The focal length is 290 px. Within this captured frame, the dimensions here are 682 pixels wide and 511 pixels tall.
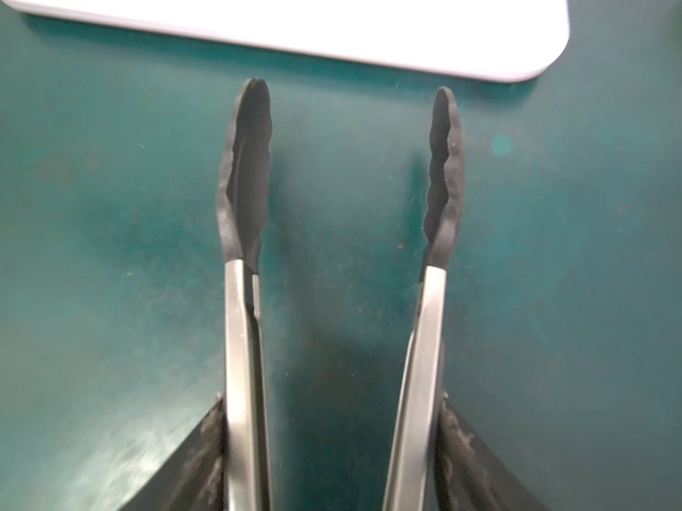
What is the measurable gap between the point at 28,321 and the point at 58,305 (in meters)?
0.014

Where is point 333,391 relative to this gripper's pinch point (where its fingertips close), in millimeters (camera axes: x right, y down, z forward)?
(0, 6, 29)

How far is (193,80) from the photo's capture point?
178mm

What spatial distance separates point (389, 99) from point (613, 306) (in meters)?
0.152

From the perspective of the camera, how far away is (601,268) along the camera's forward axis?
0.145 meters

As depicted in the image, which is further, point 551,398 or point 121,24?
point 121,24

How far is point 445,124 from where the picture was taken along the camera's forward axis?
0.373 ft

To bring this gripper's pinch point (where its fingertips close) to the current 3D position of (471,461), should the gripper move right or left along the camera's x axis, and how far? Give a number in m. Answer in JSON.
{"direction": "right", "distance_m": 0.034}

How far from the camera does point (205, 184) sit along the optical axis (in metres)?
0.155

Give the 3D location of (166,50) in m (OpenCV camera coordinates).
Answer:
(-0.118, -0.130, 0.186)

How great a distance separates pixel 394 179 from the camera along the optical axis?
0.158 metres

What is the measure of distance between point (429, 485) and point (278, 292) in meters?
0.091

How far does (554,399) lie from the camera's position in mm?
127

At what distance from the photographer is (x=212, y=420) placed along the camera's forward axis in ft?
0.257

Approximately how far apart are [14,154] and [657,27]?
0.417m

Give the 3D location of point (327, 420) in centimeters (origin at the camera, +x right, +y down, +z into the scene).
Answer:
(-0.6, 6.5, 12.2)

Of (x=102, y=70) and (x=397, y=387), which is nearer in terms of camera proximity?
(x=397, y=387)

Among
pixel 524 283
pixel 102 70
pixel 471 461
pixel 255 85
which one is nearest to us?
pixel 471 461

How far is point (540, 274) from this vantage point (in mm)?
144

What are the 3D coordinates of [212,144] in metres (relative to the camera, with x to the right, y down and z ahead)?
(-0.075, -0.061, 0.163)

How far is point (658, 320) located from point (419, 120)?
0.479 feet

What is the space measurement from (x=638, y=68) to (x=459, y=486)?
0.255 meters

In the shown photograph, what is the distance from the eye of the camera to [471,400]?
0.125 meters

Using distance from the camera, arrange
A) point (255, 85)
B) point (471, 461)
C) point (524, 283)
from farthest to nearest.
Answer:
point (524, 283) → point (255, 85) → point (471, 461)

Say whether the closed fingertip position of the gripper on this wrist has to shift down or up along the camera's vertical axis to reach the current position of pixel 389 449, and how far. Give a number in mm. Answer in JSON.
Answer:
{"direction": "down", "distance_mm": 24}

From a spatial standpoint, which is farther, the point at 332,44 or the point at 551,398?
the point at 332,44

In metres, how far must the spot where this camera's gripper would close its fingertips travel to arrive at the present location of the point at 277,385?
0.038
